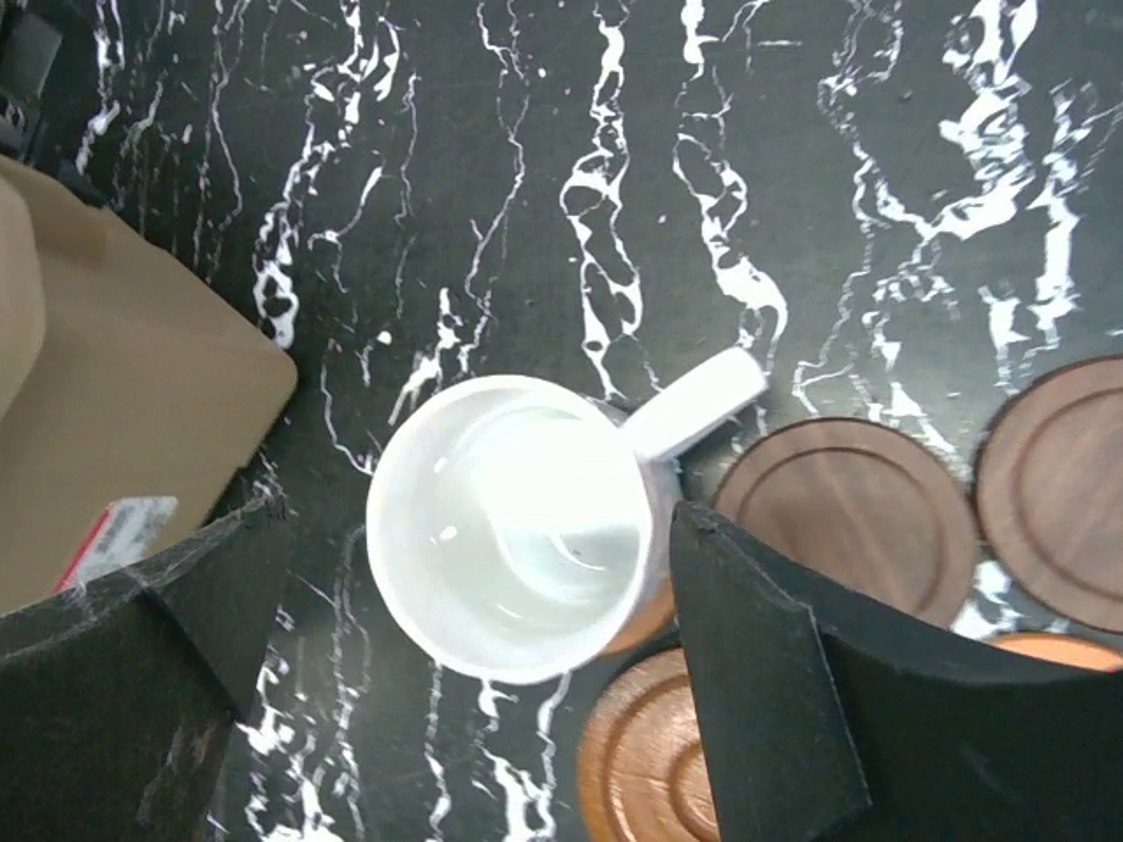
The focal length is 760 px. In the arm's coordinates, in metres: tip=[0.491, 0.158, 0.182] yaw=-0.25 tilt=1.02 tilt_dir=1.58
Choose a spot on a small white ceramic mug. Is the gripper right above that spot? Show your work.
Small white ceramic mug: pixel (513, 527)
Spot straight below the gripper: (585, 512)
Error right in the image ≈ -0.022 m
Error up in the image ≈ -0.004 m
Image right, in the arm's axes = (cos(yaw), sin(yaw)) = (cos(-0.25), sin(-0.25)) = (0.969, -0.247)
Image up, in the arm's axes = (-sin(yaw), cos(yaw)) = (0.247, 0.969)
Move = error right * image right + error up * image up = -0.022 * (0.969, -0.247) + (-0.004) * (0.247, 0.969) = (-0.022, 0.002) m
Goal = tip + move = (0.491, 0.158) + (-0.022, 0.002) = (0.469, 0.160) m
Distance to move = sqrt((-0.022)^2 + 0.002^2) = 0.022 m
Lined up (within 0.02 m)? 0.022 >= 0.02, so no
